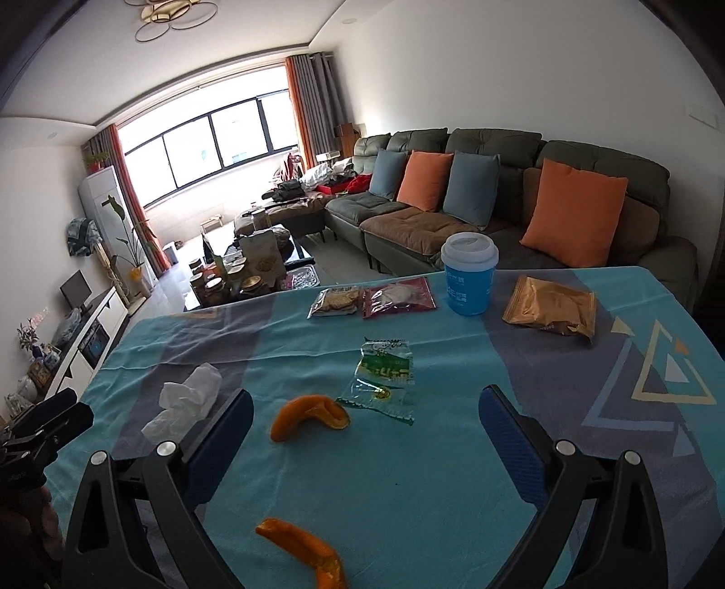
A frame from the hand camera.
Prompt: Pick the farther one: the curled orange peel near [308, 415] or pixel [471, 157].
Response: pixel [471, 157]

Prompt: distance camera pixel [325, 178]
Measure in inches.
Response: 106.1

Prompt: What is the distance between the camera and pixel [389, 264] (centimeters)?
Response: 156.9

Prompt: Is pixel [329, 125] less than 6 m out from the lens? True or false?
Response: True.

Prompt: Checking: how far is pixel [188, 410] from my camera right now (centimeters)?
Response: 21.4

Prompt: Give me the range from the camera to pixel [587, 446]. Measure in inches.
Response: 5.5

